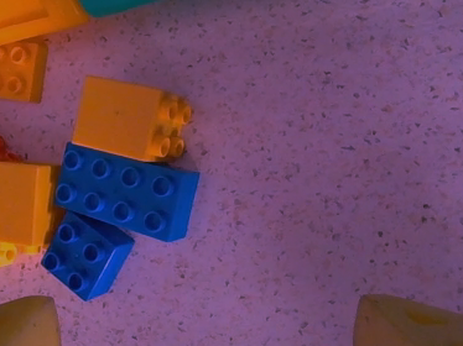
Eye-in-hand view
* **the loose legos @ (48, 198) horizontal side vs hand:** left
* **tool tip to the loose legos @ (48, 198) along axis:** 0.128 m
